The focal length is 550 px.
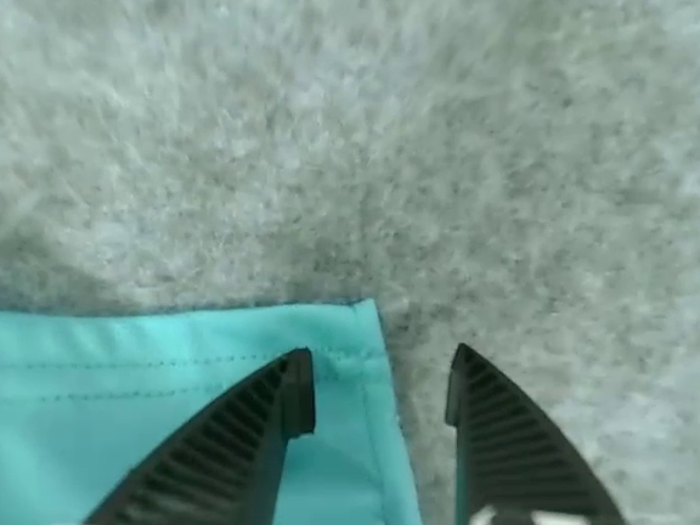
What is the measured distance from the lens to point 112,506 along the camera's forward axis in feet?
0.27

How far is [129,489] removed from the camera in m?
0.09

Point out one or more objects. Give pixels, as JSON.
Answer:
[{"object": "teal shirt", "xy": [141, 421]}]

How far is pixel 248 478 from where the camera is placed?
91 millimetres

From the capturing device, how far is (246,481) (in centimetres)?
9.0

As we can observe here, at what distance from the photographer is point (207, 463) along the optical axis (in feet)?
0.30
